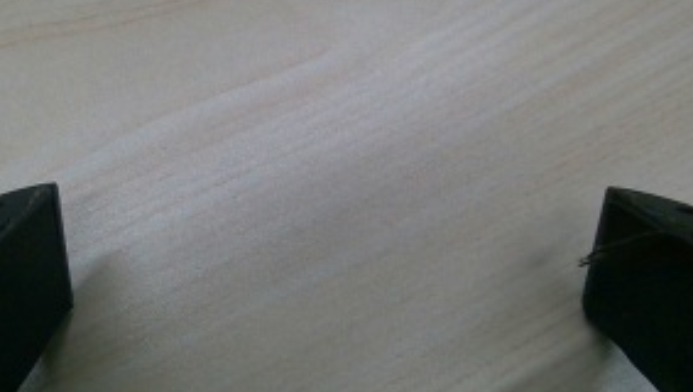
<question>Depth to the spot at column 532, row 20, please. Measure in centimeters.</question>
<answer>13.5</answer>
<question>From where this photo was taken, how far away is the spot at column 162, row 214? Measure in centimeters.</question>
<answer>10.5</answer>
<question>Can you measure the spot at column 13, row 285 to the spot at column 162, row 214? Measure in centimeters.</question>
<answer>3.9</answer>
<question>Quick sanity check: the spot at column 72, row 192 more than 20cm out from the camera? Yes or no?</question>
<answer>no</answer>
